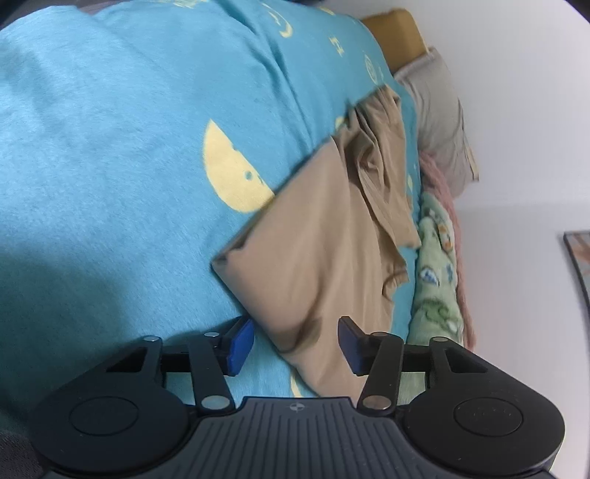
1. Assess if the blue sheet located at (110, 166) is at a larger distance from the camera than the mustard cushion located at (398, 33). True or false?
False
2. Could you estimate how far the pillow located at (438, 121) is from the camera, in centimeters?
90.1 centimeters
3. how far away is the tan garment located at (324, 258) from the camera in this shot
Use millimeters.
198 millimeters
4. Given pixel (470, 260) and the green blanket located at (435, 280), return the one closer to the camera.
The green blanket located at (435, 280)
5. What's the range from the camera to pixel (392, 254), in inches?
13.4 inches
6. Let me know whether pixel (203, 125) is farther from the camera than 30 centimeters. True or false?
False
